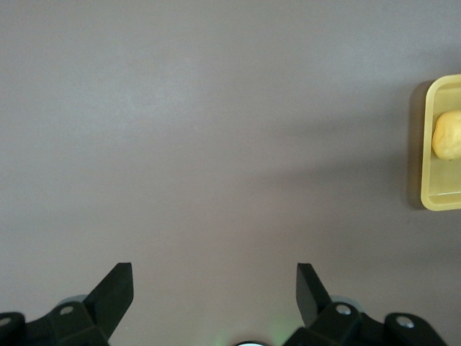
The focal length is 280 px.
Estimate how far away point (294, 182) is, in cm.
56.9
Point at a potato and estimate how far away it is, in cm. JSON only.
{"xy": [447, 135], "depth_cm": 52.3}
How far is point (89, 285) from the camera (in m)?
0.620
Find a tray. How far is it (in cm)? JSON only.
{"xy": [441, 195], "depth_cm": 57.8}
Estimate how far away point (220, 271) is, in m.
0.612
